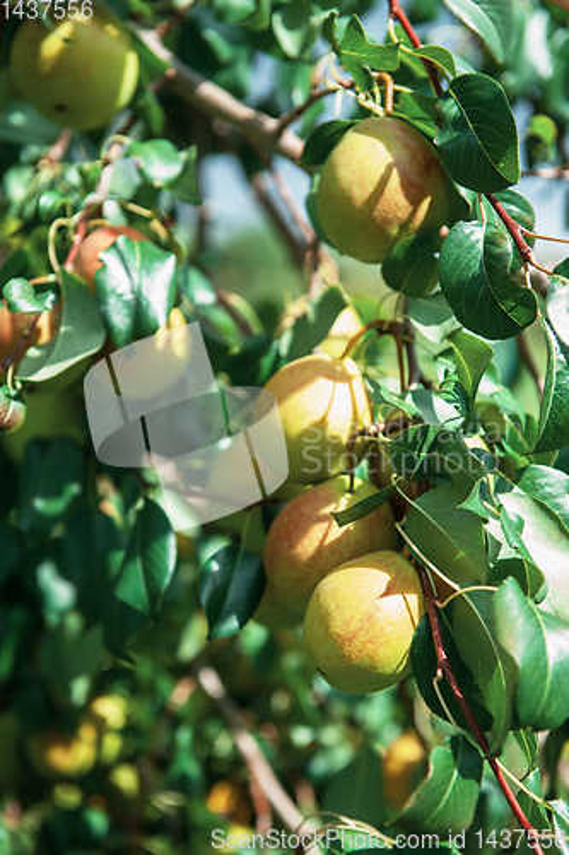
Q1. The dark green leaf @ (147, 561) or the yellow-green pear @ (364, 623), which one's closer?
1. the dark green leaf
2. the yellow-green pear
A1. 2.

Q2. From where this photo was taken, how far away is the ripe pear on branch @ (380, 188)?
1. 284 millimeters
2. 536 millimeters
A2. 2.

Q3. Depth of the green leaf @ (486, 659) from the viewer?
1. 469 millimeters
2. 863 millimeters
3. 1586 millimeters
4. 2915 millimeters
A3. 1.

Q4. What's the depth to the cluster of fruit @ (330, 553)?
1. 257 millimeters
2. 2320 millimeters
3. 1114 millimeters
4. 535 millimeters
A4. 4.

